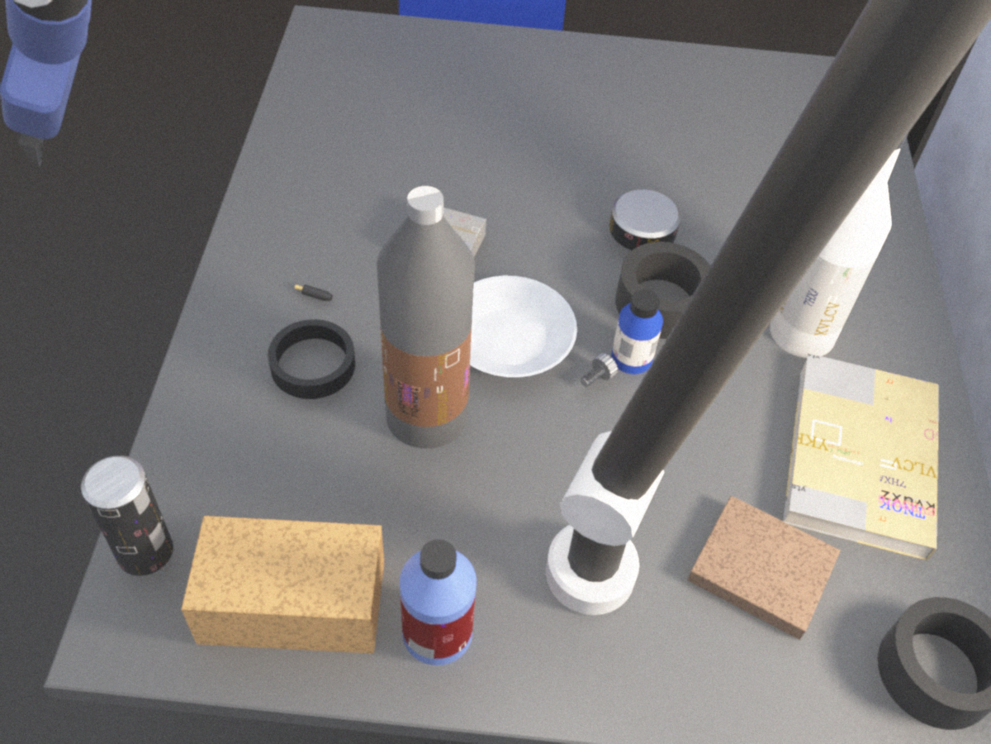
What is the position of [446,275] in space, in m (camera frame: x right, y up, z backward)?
(-0.043, 0.083, -0.897)

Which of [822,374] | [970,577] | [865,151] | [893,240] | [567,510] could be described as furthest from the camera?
[893,240]

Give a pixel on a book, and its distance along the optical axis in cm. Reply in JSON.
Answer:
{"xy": [865, 457], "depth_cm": 107.3}

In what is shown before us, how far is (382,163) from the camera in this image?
135.4 cm

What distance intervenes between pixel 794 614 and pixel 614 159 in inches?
26.28

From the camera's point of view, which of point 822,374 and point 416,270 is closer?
point 416,270

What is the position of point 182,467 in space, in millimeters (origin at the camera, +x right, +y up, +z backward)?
(-320, -97, -1055)

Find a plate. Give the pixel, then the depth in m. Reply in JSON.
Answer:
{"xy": [519, 326], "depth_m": 1.188}

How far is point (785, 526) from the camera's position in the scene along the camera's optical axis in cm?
102.4

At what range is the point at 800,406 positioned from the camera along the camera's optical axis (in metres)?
1.126

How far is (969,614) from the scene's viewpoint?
0.945 m

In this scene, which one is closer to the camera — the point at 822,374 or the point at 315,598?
the point at 315,598

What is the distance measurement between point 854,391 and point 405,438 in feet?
1.604

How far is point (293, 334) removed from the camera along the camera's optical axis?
3.768 feet

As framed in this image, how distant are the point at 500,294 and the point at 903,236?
532 mm

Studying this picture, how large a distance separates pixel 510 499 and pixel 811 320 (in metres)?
0.391

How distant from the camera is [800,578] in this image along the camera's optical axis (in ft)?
3.245

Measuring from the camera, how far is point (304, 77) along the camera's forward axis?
1456mm

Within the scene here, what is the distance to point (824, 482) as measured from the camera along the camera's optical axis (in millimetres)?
1052
